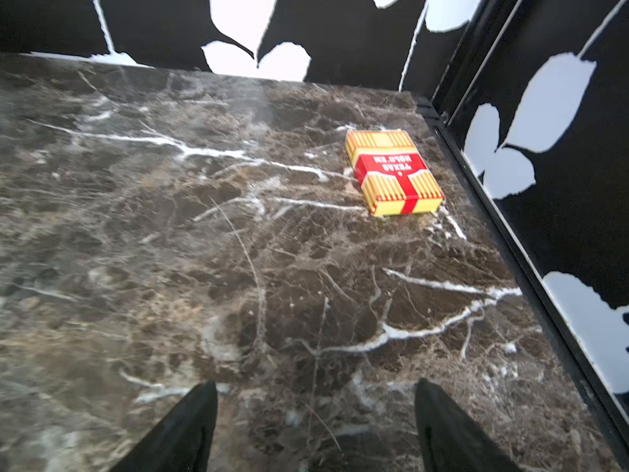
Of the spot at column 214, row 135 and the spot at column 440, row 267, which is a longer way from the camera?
The spot at column 214, row 135
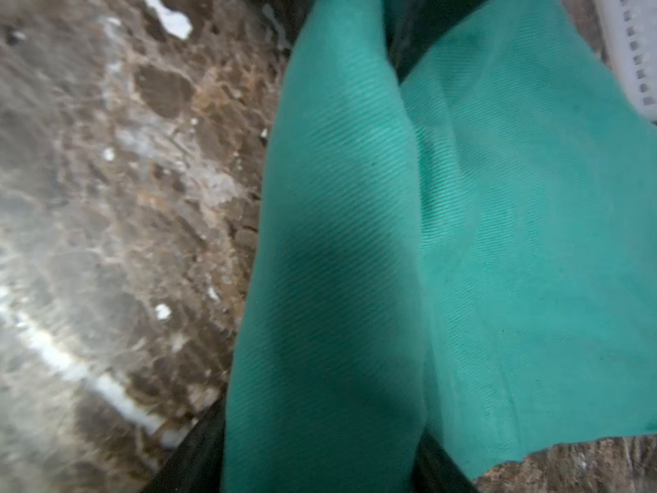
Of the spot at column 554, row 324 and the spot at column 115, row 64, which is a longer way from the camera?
The spot at column 554, row 324
